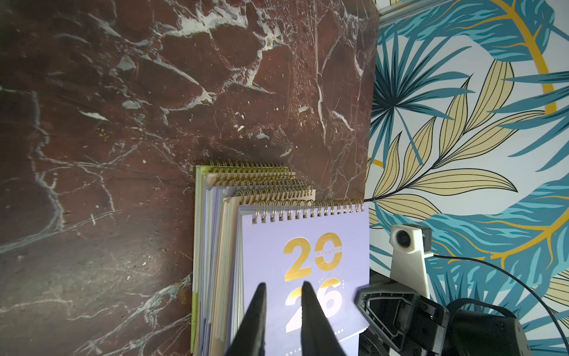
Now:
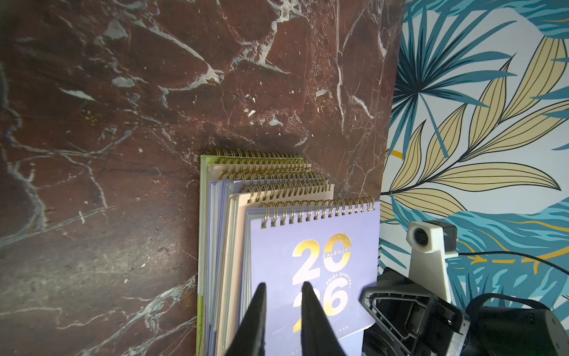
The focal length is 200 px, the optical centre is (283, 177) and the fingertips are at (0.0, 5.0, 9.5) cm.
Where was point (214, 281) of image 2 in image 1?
[209, 278]
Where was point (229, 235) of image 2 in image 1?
[222, 235]
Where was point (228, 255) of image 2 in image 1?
[222, 253]
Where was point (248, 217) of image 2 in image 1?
[239, 213]
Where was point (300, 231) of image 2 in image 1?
[290, 228]
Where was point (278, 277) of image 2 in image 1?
[271, 274]
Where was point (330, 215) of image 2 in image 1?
[319, 214]
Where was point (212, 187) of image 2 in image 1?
[207, 193]
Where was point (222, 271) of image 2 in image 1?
[216, 268]
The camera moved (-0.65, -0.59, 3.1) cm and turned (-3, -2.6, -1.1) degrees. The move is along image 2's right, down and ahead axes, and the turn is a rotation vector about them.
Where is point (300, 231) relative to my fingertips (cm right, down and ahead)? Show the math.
Same point in image 1: (290, 228)
Lens distortion: small
Corrected for the turn = (290, 228) rotated by (3, 2.6, 1.1) degrees = (298, 217)
Disparity in y = 217 - 231 = -14 px
Pixels from centre = 217 - 177 = 40 px
Depth = (focal length × move down - pixels from centre × move ahead) / disparity = (200 × (-0.59) - 40 × 3.1) / (-14) = (-118 - 124) / (-14) = -242 / (-14) = 17.3 cm
Right of the camera ≈ 1.5 cm
Down from the camera ≈ 4.4 cm
From the fingertips = (right, down, depth) - fingertips = (1.5, 4.4, 17.3) - (0.0, 5.0, 9.5) = (1.5, -0.6, 7.8) cm
Between the fingers? no
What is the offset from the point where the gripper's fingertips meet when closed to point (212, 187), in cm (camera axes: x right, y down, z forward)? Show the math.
Same point in image 1: (207, 193)
Lens distortion: small
Corrected for the turn = (207, 193) rotated by (3, 2.6, 1.1) degrees = (217, 181)
Disparity in y = 181 - 187 = -6 px, too small to triangulate
Depth ≈ 17.4 cm
Right of the camera = (x - centre x) × depth / focal length = (212 - 283) × 17.4 / 200 = -6.2 cm
Down from the camera = (y - centre y) × depth / focal length = (187 - 177) × 17.4 / 200 = 0.9 cm
From the fingertips = (right, down, depth) - fingertips = (-6.2, 0.9, 17.4) - (0.0, 5.0, 9.5) = (-6.2, -4.1, 7.9) cm
Between the fingers? no
